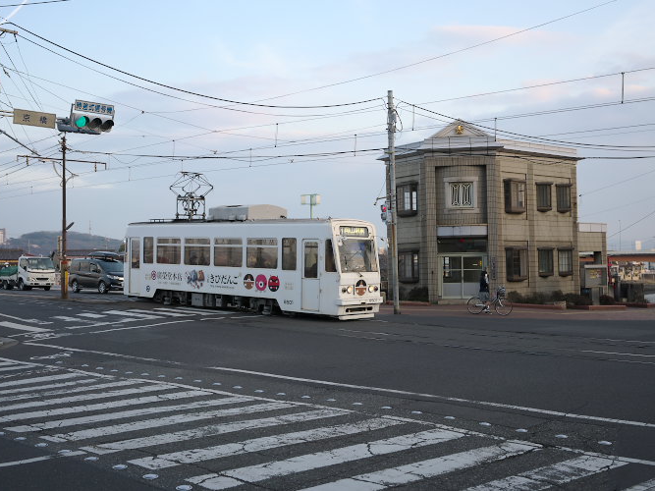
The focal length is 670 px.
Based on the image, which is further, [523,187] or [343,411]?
[523,187]

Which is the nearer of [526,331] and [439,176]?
[526,331]

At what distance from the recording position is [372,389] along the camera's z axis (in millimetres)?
11303

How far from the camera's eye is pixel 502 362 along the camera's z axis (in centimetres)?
1403

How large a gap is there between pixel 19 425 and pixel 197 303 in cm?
1901

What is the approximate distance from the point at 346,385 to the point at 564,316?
1807 cm

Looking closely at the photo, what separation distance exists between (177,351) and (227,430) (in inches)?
341

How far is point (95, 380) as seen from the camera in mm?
12643

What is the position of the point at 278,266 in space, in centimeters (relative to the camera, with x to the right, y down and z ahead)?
(-177, 76, 2422)

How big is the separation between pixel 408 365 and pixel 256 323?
9.56m

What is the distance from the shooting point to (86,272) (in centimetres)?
4201

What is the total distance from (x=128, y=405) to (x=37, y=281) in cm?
4061

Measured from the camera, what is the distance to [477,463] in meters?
6.81

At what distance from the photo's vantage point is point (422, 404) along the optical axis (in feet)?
32.8

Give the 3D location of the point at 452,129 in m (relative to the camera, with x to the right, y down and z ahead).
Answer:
(6.90, -6.43, 37.00)

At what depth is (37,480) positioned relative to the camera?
6471mm

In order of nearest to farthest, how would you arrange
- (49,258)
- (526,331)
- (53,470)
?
(53,470), (526,331), (49,258)

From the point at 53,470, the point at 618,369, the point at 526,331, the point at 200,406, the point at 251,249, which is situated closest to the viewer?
the point at 53,470

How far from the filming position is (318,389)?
11378 mm

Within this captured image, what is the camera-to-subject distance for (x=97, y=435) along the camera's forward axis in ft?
27.1

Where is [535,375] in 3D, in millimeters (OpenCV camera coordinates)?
(3849, 2405, 12351)

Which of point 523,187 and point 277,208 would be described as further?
point 523,187

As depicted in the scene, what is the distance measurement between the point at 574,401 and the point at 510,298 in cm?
2504
